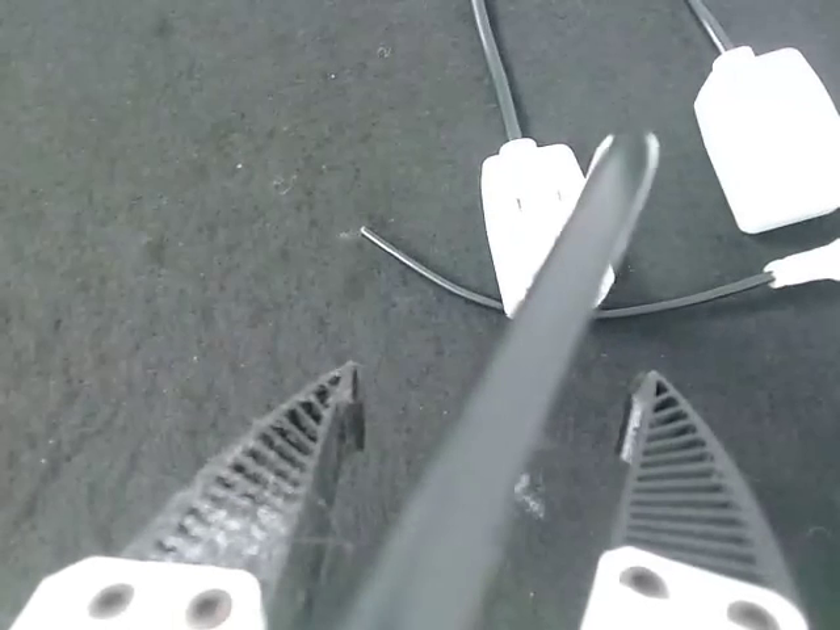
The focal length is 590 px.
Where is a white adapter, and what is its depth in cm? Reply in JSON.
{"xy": [768, 118], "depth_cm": 17.3}
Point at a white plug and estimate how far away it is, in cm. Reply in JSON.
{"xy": [532, 184], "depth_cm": 18.5}
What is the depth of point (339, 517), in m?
0.178
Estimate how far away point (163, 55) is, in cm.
22.9
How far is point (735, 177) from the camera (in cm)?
17.9
